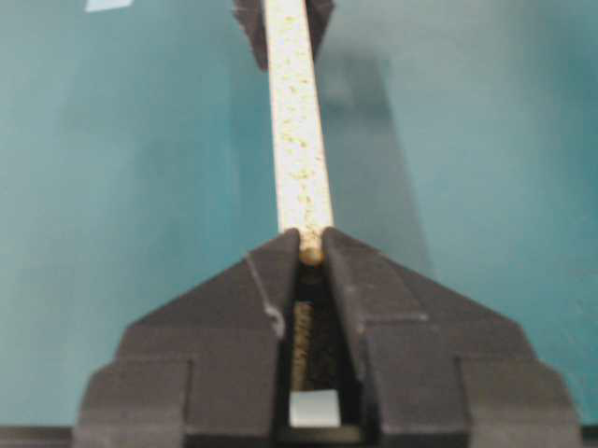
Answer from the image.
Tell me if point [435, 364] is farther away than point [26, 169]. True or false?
false
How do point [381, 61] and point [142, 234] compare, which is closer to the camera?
point [142, 234]
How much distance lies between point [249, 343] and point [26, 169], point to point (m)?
0.156
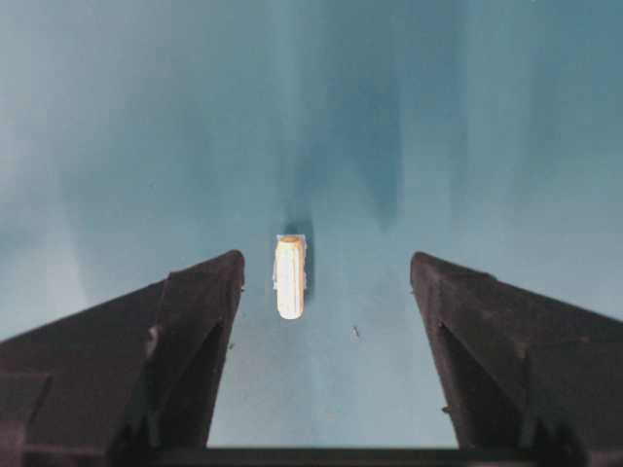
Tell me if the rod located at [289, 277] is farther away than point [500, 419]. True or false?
true
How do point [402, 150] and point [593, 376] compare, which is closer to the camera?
point [593, 376]
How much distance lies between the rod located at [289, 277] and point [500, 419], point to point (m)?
0.081
